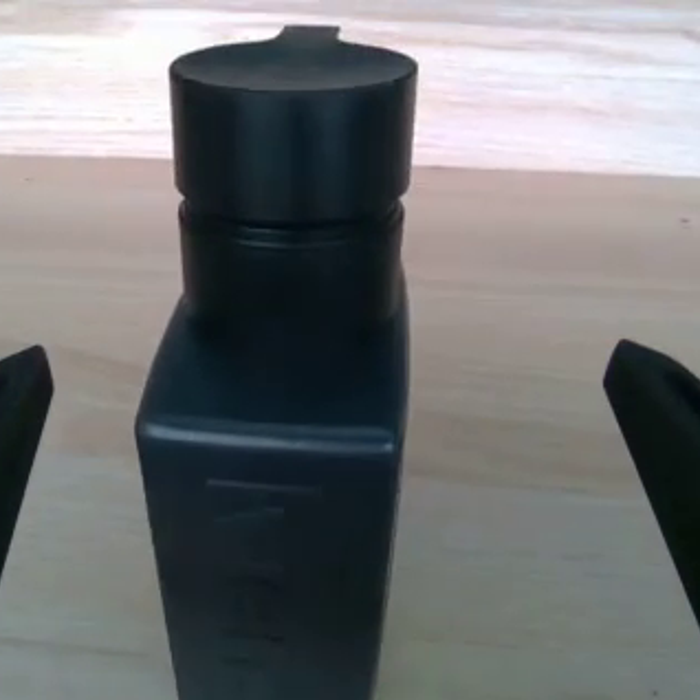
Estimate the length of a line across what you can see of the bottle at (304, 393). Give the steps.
True span ≈ 3.2 cm
Opposite edges: (145, 385), (405, 399)
Apparent span = √((405 − 145)² + (399 − 385)²) = 260 px
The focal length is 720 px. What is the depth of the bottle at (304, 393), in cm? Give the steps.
Distance from the camera = focal length × true span ÷ apparent span = 720 × 3.2 ÷ 260 = 8.9 cm
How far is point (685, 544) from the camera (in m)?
0.098
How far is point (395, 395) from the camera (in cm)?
8.8
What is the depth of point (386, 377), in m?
0.090
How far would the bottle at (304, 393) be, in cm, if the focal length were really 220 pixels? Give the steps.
Distance from the camera = focal length × true span ÷ apparent span = 220 × 3.2 ÷ 260 = 2.7 cm
